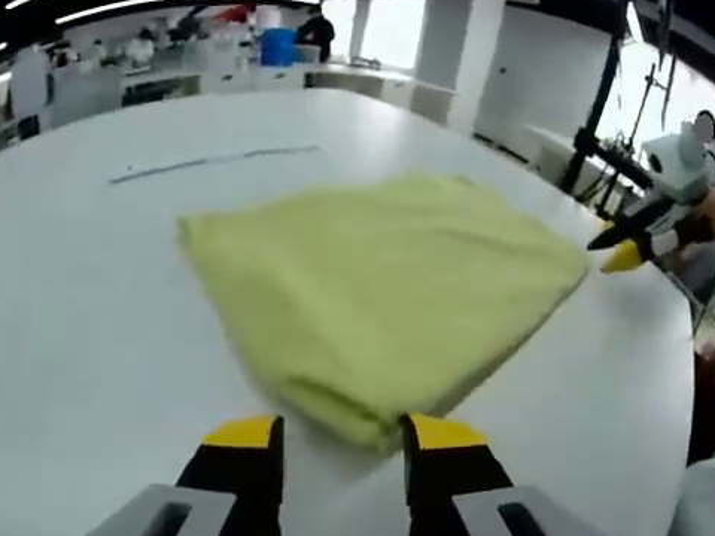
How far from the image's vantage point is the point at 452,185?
0.38 meters

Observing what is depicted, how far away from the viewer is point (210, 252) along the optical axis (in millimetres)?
200

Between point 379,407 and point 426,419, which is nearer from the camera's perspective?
point 426,419

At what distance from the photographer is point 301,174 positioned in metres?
0.33

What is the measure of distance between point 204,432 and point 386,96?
3.10m

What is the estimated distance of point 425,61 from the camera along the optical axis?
377.2 cm

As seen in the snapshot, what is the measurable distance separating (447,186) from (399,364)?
0.27 m

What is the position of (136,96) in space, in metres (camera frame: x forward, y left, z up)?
(2.850, 2.758, 2.257)

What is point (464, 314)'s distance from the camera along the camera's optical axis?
19.8cm

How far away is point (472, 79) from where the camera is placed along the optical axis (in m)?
3.60

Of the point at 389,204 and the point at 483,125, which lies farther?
the point at 483,125

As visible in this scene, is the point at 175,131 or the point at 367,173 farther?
the point at 175,131

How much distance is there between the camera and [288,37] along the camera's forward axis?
199.4cm

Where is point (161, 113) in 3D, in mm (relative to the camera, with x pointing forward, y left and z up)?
(539, 423, 348)

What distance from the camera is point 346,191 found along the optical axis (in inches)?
12.12

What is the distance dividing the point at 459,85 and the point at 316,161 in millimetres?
4175

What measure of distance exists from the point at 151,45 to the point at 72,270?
5968 mm

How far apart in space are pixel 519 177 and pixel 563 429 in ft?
1.61

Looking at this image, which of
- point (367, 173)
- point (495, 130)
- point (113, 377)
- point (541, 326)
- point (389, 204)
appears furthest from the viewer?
point (495, 130)

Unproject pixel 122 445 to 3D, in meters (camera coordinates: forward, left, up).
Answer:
(0.093, 0.102, -0.077)

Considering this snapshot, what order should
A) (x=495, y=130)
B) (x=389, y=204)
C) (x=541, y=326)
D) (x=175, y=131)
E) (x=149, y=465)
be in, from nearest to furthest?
(x=149, y=465), (x=541, y=326), (x=389, y=204), (x=175, y=131), (x=495, y=130)

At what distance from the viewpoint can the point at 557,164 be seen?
1674 millimetres

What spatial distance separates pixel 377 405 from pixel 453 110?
14.500ft
